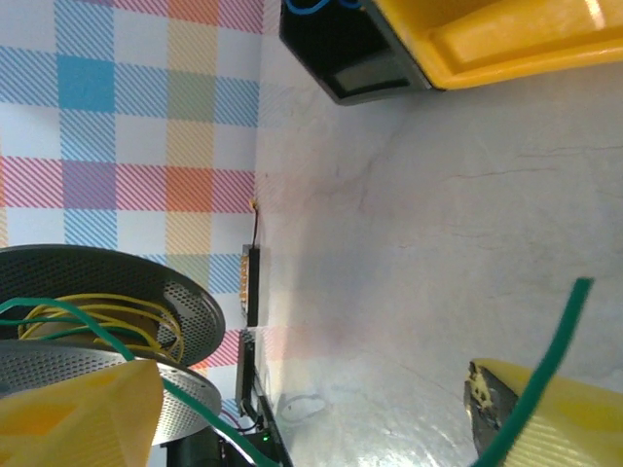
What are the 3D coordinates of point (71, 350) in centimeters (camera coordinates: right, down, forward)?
(-12.3, 6.1, 19.8)

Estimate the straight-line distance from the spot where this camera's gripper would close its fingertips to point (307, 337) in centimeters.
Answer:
35.6

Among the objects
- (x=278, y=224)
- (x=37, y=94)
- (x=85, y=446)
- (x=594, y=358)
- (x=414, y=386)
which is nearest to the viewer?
(x=85, y=446)

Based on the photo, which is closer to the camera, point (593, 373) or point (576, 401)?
point (576, 401)

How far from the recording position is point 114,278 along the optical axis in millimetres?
260

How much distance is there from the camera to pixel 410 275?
0.25m

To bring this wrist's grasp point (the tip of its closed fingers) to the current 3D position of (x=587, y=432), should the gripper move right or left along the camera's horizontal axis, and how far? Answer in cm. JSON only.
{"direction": "right", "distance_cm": 4.4}

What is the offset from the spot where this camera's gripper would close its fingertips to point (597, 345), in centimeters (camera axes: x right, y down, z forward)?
(10.5, 0.6, 4.6)

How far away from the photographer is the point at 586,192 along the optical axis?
0.468 feet

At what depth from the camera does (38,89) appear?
2.097ft

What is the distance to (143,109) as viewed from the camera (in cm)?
69.6

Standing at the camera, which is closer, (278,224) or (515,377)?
(515,377)

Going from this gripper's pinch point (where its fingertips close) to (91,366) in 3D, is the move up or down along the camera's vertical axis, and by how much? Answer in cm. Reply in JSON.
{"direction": "down", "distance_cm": 3.8}

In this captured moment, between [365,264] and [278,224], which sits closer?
[365,264]

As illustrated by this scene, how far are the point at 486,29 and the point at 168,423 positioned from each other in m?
0.30

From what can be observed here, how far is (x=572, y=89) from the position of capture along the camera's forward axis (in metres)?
0.15

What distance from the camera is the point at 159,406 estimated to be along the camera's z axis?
9.4 cm

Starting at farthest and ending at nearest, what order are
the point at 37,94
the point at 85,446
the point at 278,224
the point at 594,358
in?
the point at 37,94, the point at 278,224, the point at 594,358, the point at 85,446

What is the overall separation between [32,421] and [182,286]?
21.3 cm

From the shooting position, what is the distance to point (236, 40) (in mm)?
722

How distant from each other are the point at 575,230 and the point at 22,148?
0.79 metres

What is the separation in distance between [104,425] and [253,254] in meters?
0.61

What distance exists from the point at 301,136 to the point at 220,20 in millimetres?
402

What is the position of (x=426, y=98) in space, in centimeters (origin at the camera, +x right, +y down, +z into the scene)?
(7.4, -8.4, 23.5)

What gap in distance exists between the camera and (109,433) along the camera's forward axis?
2.84 inches

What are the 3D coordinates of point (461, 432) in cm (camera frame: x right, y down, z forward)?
(8.3, 10.6, 20.3)
